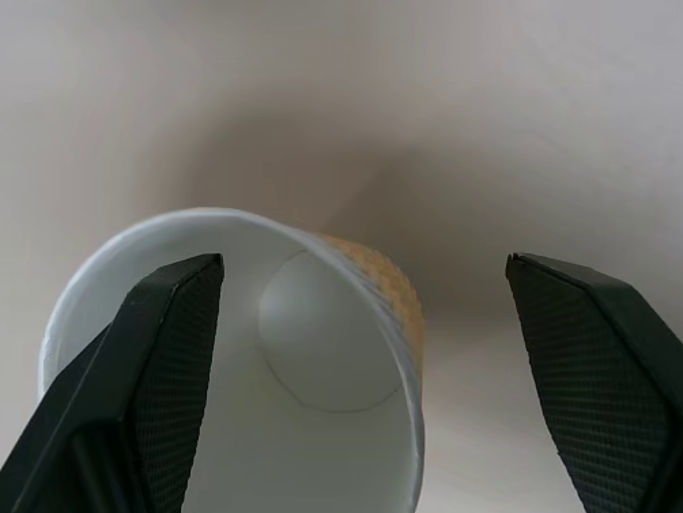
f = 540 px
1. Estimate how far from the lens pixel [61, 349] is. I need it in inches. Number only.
4
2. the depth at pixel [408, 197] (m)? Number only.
0.16
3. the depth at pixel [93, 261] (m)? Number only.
0.09
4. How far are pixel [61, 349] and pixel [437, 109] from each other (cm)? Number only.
12
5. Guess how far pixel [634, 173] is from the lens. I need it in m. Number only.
0.15
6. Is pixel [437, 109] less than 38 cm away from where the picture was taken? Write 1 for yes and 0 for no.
1
